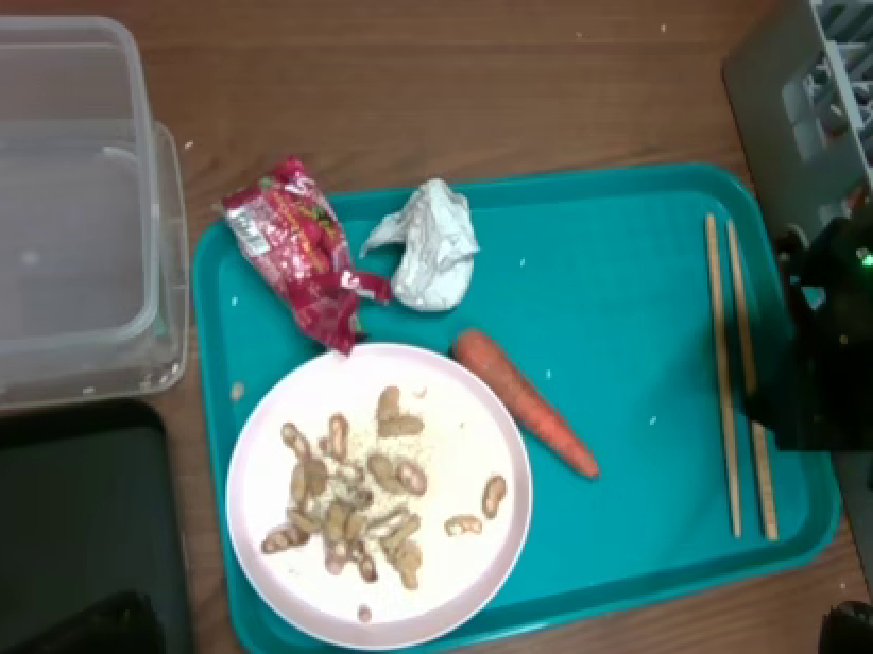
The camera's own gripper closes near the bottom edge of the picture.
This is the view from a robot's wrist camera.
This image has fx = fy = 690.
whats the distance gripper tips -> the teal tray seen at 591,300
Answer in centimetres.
42.1
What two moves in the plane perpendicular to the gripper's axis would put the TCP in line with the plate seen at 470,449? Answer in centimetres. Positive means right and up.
(-1.6, -16.5)
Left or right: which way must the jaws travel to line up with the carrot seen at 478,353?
left
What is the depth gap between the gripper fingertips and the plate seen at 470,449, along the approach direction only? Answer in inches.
12.5
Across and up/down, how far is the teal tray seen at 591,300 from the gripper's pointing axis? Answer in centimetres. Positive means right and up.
(7.0, -9.3)
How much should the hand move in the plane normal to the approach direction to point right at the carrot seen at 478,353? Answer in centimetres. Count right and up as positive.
(-1.0, -10.7)
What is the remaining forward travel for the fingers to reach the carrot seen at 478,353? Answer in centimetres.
34.1
